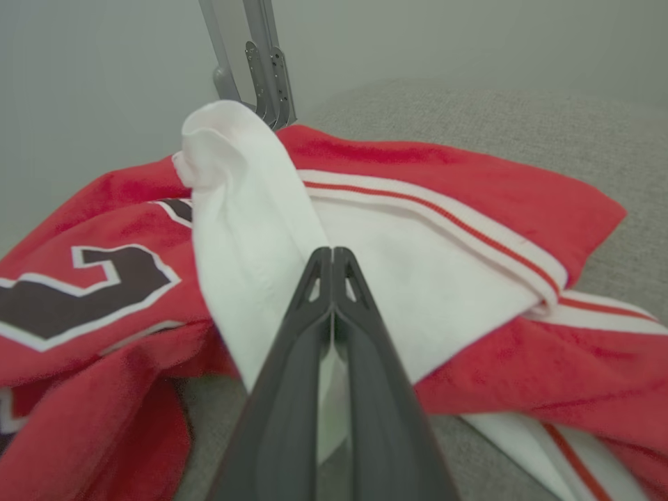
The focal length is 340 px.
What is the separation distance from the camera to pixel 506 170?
140 millimetres

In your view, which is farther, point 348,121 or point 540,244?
point 348,121

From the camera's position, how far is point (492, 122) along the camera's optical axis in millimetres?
226

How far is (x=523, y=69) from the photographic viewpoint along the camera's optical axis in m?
0.486

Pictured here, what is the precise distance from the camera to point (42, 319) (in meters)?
0.080

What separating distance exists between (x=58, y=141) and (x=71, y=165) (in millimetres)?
37

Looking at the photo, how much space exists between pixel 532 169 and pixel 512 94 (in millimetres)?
152

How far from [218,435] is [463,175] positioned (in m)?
0.130

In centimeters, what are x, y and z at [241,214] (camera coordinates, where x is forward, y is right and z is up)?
(11.0, -3.1, 1.2)

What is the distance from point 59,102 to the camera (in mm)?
405

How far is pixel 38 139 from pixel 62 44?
12.3 centimetres

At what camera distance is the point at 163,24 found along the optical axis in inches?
19.14

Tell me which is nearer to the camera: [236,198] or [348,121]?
[236,198]

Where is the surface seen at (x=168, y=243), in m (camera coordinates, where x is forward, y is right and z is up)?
(0.112, -0.056, 0.002)

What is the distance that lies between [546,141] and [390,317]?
0.576ft

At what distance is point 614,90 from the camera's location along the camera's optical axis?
0.450 metres

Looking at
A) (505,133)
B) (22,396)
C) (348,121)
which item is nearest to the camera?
(22,396)

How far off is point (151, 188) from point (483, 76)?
538 millimetres

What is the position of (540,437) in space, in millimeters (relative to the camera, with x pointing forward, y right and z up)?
(95, 57, -51)

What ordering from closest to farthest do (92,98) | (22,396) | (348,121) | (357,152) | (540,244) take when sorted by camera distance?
(22,396) < (540,244) < (357,152) < (348,121) < (92,98)

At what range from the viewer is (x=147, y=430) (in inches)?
3.97

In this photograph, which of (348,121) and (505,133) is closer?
(505,133)

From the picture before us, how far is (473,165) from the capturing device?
0.140 meters
